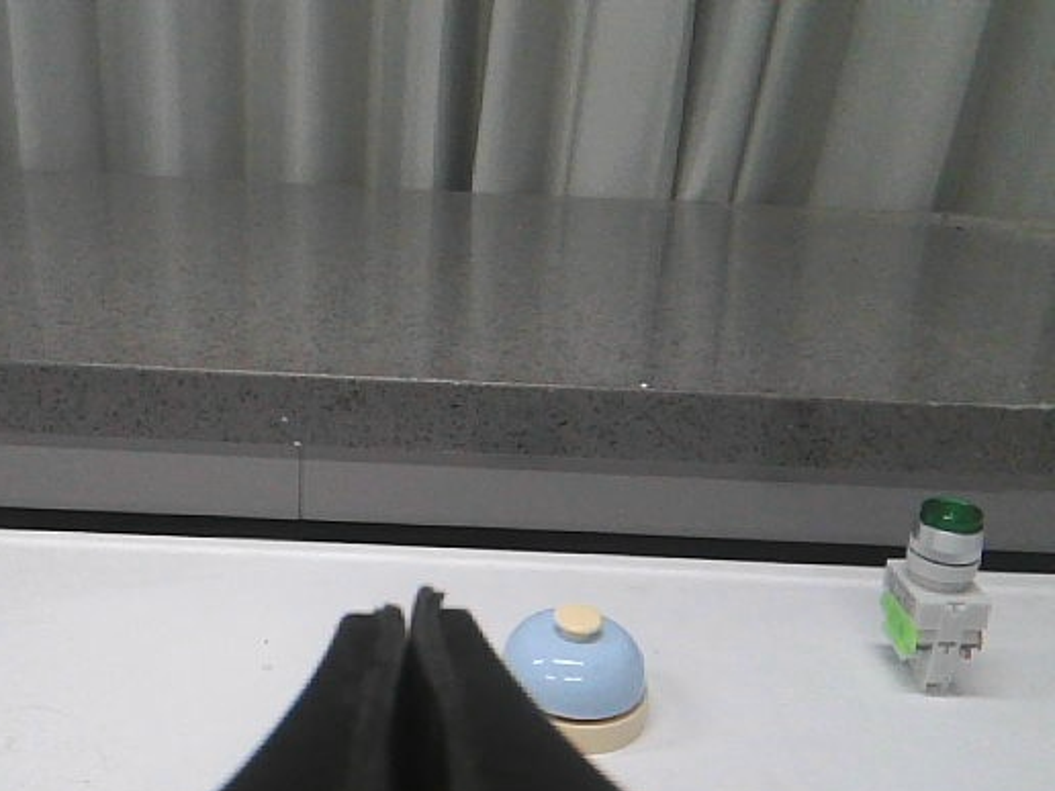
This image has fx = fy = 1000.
Operator: Work out how long the green-capped switch at [933, 597] is.
Robot: 9.0 cm
Operator: Camera-to-bell at [579, 671] range?
Robot: 39.5 cm
Operator: How long would a straight line from the green-capped switch at [933, 597] to the bell at [579, 671] be?
Robot: 15.6 cm
